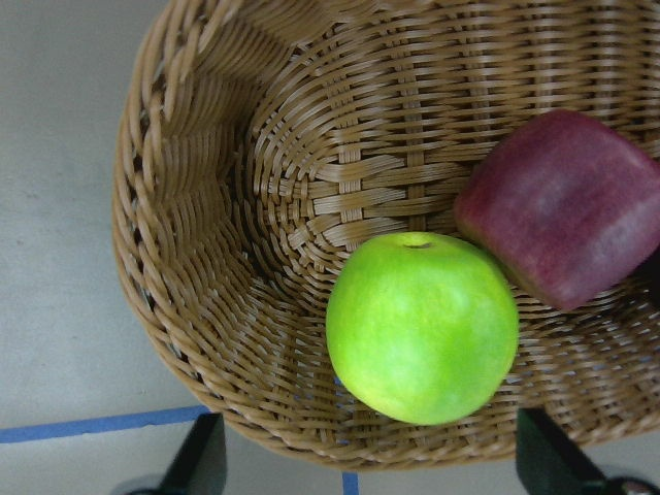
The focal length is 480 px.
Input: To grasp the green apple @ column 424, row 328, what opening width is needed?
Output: 0.078 m
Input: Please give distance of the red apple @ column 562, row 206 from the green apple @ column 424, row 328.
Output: 0.068 m
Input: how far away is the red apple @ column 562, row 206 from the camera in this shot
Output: 0.177 m
